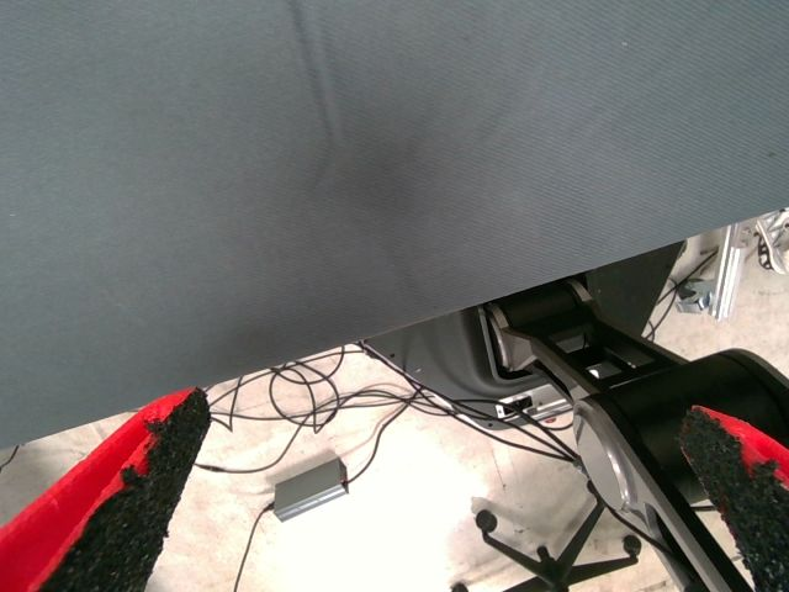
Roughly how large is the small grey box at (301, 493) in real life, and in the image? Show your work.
Physical span ≈ 20.5 cm
Edge pixels: (275, 505), (346, 473)
Span in the image = √((346 − 275)² + (505 − 473)²) = 78 px
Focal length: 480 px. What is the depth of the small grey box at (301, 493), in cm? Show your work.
Distance from the camera = focal length × physical span / span in the image = 480 × 20.5 / 78 = 126.2 cm
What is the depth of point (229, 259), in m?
0.15
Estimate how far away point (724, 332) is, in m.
1.30
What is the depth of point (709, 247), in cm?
114.6
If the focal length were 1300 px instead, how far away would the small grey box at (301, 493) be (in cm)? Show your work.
Distance from the camera = focal length × physical span / span in the image = 1300 × 20.5 / 78 = 341.7 cm
